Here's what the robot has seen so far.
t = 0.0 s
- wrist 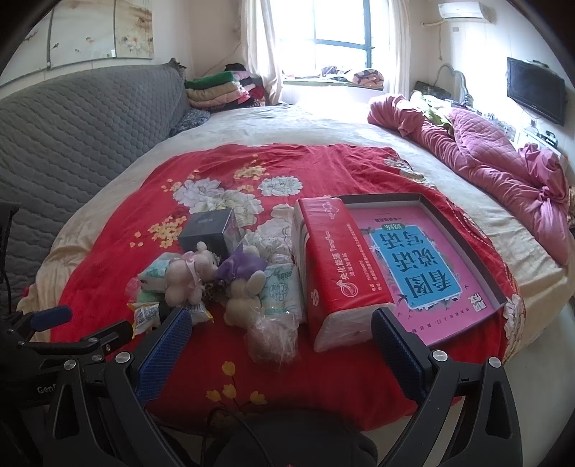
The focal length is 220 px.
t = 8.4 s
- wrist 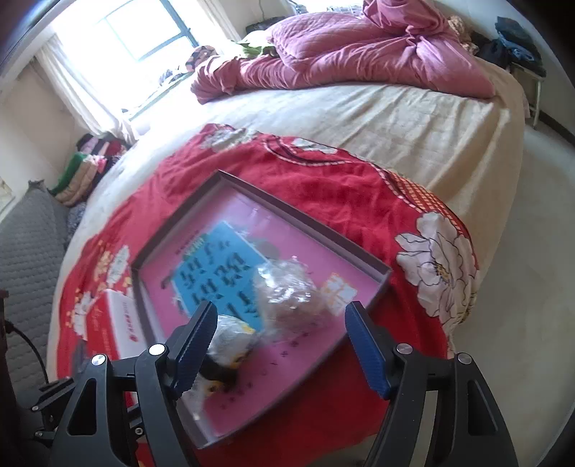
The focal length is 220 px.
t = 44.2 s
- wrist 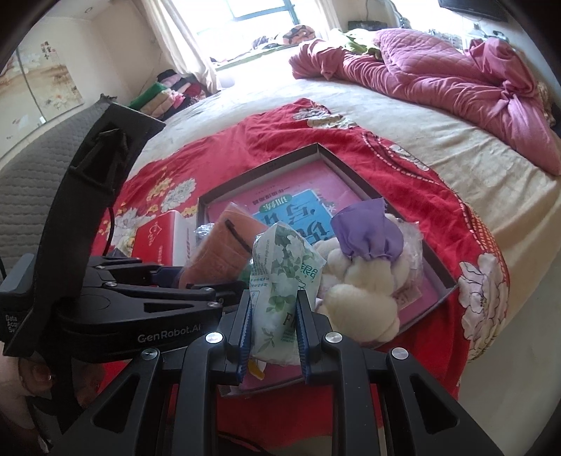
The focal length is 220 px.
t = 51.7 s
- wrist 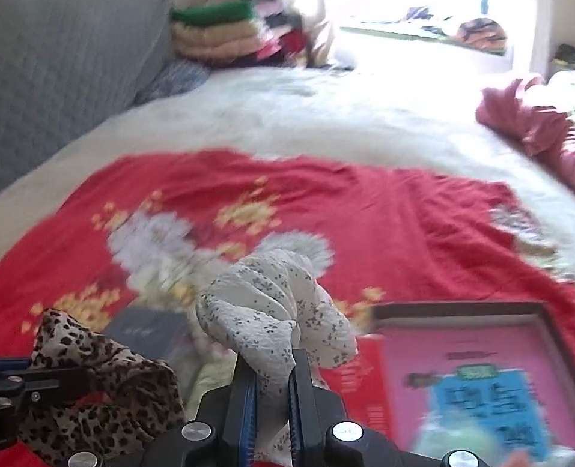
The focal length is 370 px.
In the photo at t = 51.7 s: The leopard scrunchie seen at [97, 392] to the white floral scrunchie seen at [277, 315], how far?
0.113 meters

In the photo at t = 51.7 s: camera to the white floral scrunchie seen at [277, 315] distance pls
0.126 meters

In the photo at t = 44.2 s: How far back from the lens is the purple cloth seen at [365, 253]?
0.132 meters

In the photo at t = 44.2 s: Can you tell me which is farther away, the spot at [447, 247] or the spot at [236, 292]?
the spot at [447, 247]

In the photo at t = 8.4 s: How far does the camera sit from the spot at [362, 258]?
0.177 meters

